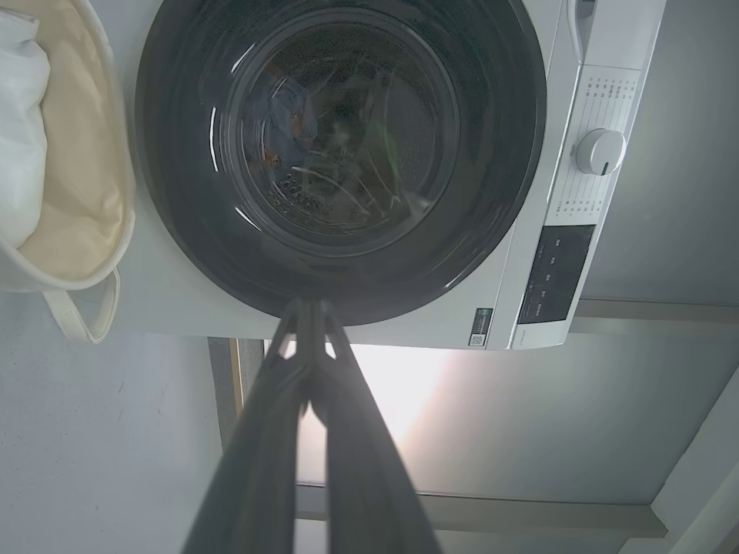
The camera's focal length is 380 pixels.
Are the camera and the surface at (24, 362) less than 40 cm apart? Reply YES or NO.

NO

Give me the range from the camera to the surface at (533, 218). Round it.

The distance between the camera and the surface at (533, 218) comes out to 52 cm.

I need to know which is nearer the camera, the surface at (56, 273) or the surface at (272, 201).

Of the surface at (56, 273) and the surface at (272, 201), the one in front from the camera's view is the surface at (56, 273).

